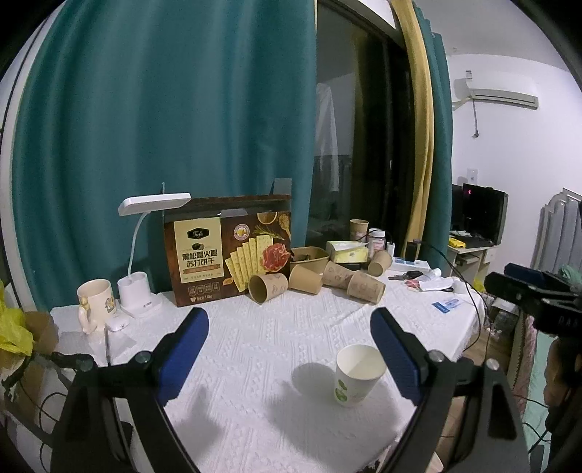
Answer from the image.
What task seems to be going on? Picking up or arranging paper cups
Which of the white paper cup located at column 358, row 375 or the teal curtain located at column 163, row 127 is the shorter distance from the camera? white paper cup
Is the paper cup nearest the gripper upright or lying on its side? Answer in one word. Upright
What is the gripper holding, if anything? Nothing
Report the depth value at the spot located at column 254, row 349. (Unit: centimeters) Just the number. 38.9
